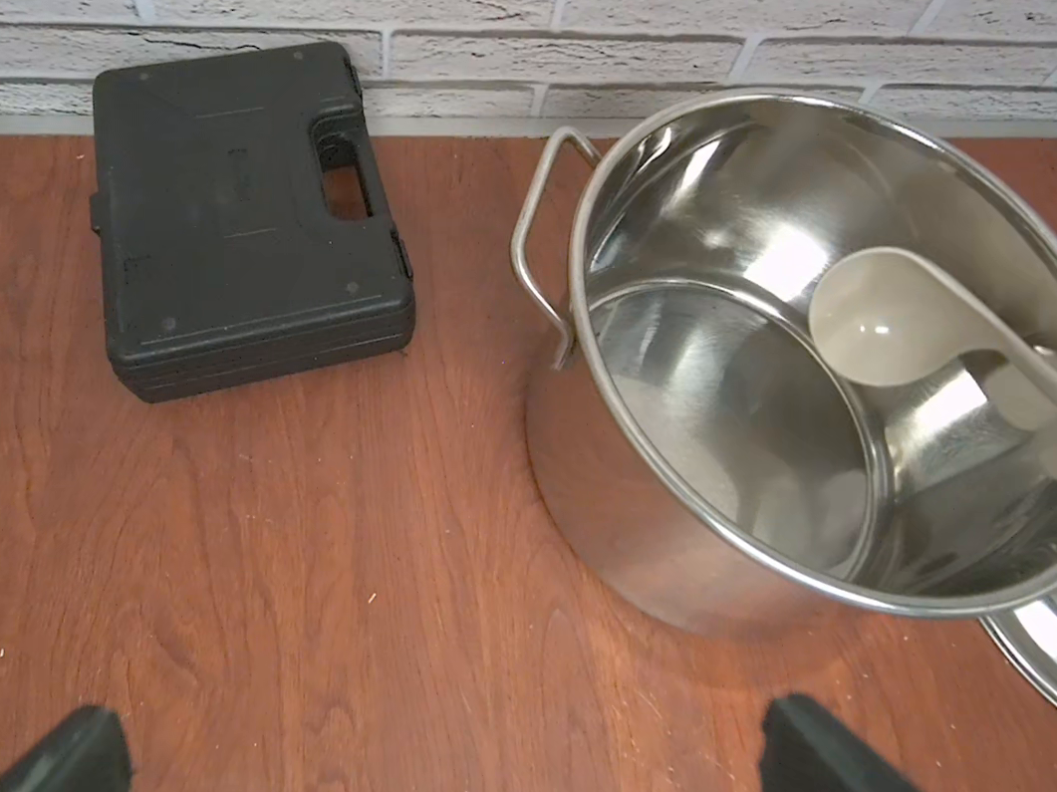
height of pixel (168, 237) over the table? 0.065 meters.
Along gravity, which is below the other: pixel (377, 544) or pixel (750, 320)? Pixel (377, 544).
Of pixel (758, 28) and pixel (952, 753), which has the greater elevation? Pixel (758, 28).
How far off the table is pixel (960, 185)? 0.160 meters.
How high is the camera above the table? 0.426 meters.
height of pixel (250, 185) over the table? 0.065 meters.
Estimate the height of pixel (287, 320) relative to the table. 0.062 meters.
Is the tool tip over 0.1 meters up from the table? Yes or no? Yes.
